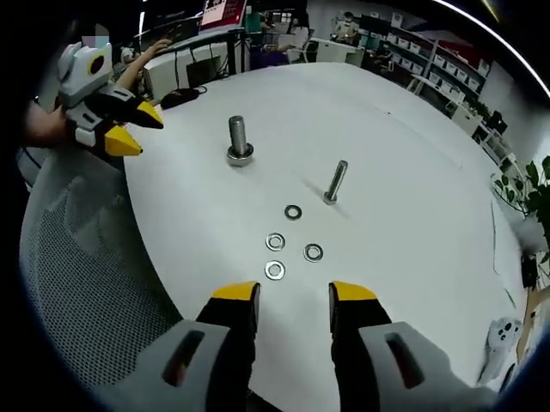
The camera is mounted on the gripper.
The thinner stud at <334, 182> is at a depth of 18.8 centimeters.
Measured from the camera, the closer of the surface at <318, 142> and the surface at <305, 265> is the surface at <305, 265>.
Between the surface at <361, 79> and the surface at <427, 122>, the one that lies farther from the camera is the surface at <361, 79>.
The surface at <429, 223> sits 20.6 centimeters from the camera.
